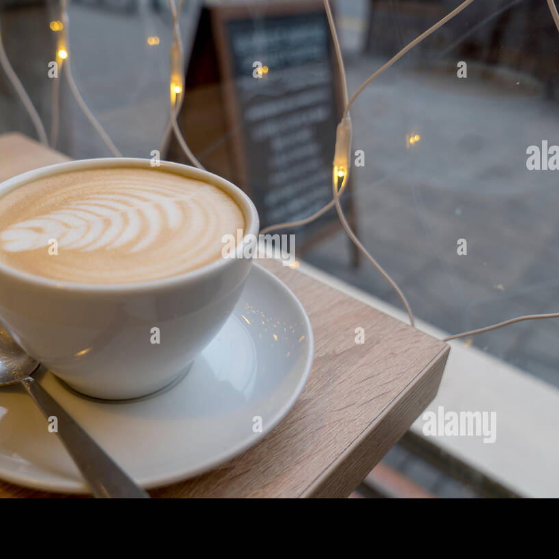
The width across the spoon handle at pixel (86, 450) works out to 0.009m.
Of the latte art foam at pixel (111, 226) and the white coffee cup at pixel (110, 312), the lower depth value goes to the white coffee cup.
